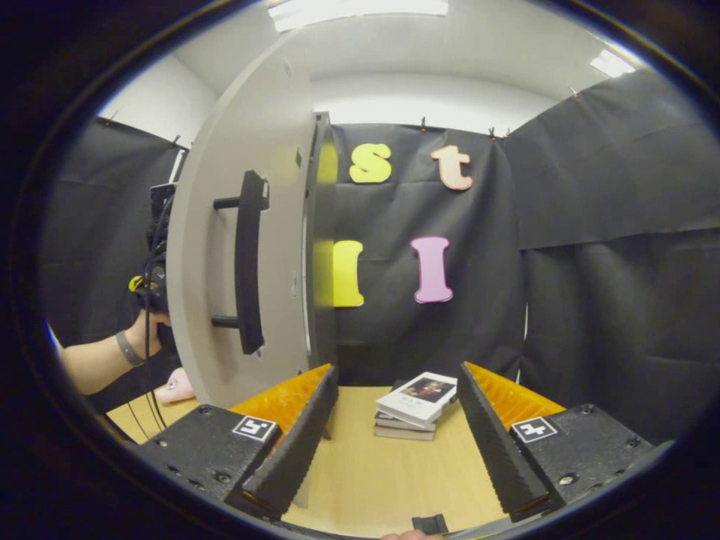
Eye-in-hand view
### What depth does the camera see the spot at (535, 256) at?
Looks like 75.7 centimetres.

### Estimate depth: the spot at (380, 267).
That's 97.6 centimetres.

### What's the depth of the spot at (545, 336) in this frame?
69.8 centimetres from the camera.

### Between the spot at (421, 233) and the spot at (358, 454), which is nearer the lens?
Going with the spot at (358, 454).

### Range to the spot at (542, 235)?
70.8 centimetres, roughly.

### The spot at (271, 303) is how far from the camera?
It's 29.5 centimetres away.

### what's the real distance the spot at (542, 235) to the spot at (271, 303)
Around 92.1 centimetres.

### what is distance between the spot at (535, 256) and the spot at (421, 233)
Just about 48.8 centimetres.

